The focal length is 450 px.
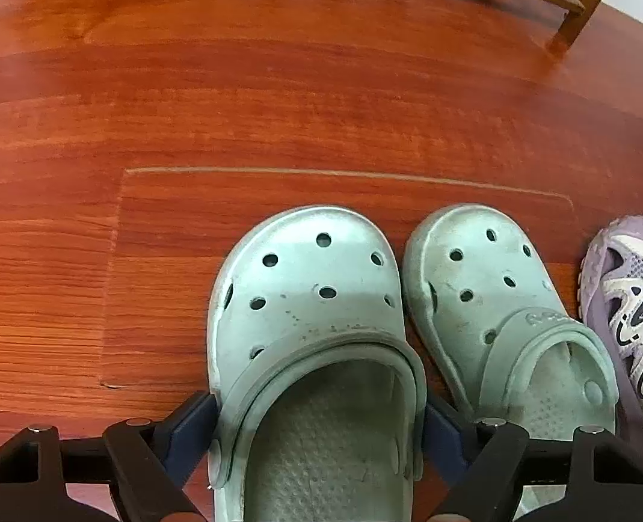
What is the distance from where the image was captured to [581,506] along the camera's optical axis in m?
0.06

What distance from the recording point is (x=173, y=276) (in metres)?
0.21

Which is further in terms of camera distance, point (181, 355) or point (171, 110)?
point (171, 110)

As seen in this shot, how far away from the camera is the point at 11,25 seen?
29.0 centimetres

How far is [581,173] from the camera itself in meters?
0.31

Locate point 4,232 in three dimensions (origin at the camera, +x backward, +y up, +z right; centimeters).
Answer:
(-20.2, 1.8, -17.2)

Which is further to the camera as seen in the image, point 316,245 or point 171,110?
point 171,110

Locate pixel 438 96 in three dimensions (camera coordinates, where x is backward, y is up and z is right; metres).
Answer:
(-0.316, 0.124, 0.087)

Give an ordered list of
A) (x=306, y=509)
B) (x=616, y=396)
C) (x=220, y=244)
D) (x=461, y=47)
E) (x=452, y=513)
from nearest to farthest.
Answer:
(x=452, y=513) → (x=306, y=509) → (x=616, y=396) → (x=220, y=244) → (x=461, y=47)

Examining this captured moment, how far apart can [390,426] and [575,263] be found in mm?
202

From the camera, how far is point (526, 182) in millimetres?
290

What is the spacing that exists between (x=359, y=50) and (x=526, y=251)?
21.0 cm

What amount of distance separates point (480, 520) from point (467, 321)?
0.13 meters

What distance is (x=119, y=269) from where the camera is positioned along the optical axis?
0.675 ft

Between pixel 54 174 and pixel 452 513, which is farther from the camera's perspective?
pixel 54 174

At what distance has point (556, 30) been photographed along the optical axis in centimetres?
44.7

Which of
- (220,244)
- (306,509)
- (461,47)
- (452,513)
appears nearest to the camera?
(452,513)

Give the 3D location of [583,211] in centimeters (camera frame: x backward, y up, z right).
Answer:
(-29.1, 3.9, 19.1)

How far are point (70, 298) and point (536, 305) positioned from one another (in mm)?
217

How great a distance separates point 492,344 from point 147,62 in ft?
0.93

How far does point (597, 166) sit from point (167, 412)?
0.36 m

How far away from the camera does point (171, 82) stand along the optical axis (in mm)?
274

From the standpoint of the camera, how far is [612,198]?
309mm
